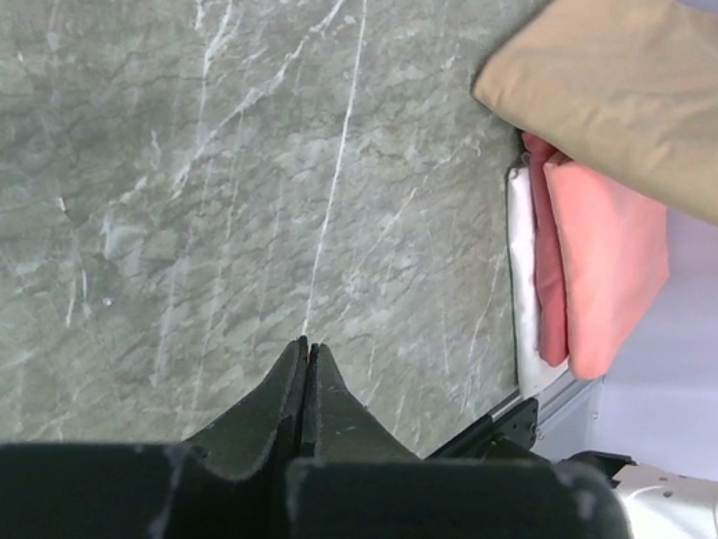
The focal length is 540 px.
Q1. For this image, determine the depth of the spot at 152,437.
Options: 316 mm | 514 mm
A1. 316 mm

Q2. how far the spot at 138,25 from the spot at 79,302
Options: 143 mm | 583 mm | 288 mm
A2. 143 mm

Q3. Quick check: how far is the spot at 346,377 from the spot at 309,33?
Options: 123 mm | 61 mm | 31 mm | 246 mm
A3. 246 mm

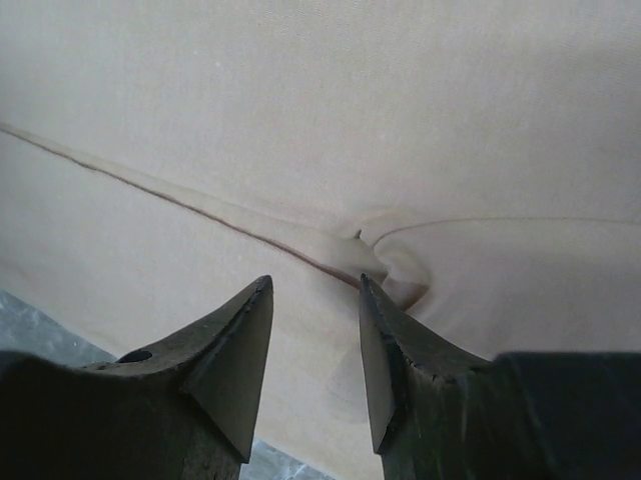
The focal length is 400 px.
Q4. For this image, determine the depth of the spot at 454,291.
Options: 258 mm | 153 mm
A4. 153 mm

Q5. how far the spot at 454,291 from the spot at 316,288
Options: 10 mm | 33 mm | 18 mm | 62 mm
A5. 62 mm

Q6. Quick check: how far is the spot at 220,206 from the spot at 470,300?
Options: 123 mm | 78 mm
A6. 123 mm

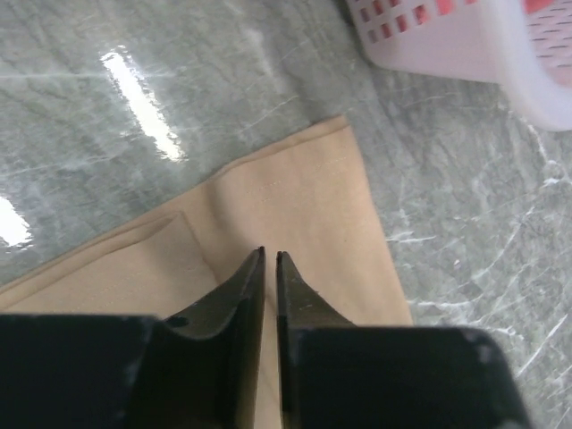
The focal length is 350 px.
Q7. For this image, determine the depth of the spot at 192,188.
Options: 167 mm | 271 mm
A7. 167 mm

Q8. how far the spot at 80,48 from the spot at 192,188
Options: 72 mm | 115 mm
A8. 72 mm

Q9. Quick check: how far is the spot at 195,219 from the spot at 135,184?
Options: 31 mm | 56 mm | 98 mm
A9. 31 mm

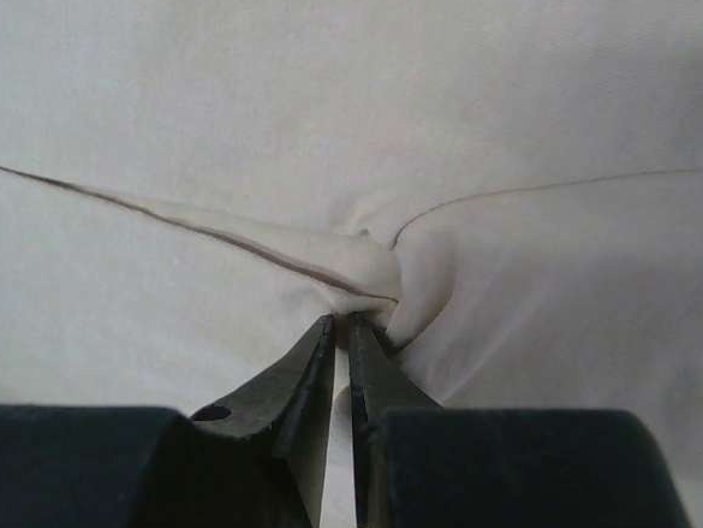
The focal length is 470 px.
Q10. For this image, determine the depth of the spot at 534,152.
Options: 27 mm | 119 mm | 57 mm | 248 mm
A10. 119 mm

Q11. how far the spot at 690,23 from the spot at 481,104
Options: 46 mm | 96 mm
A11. 46 mm

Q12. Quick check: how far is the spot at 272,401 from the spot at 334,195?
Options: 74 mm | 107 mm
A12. 74 mm

